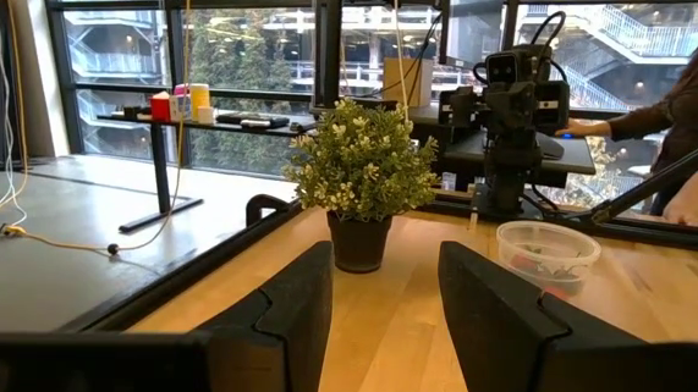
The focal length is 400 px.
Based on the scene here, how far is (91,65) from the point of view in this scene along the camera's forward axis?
4.291 metres

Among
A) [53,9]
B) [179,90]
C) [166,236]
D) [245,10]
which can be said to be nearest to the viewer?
[179,90]

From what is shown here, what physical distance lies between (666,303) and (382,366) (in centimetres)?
37.6

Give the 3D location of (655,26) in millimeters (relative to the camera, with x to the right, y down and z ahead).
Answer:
(2156, -1194, 2714)

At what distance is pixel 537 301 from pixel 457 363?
1.106ft

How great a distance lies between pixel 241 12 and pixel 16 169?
282.6 cm

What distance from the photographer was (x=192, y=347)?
36 millimetres

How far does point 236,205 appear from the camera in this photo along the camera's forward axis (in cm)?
332.3

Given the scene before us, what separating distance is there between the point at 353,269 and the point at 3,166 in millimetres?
4668

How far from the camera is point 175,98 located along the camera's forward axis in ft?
7.802

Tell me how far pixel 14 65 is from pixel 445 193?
486.3cm

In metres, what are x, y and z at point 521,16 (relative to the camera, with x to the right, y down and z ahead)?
(1.318, -1.375, 2.976)

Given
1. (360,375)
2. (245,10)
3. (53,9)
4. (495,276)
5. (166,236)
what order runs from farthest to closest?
1. (53,9)
2. (245,10)
3. (166,236)
4. (360,375)
5. (495,276)

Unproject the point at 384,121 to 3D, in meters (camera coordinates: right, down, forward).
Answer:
(0.042, -0.088, 0.464)

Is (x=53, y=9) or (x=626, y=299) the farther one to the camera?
(x=53, y=9)

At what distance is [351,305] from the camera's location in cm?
45.6

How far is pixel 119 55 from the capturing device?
4.138 m

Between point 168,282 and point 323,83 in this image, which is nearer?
point 168,282

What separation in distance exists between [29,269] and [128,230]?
623mm

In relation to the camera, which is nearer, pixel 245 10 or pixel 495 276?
pixel 495 276

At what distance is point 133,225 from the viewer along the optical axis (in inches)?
110.97

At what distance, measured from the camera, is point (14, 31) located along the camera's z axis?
395.6 cm

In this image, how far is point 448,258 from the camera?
9.9 centimetres
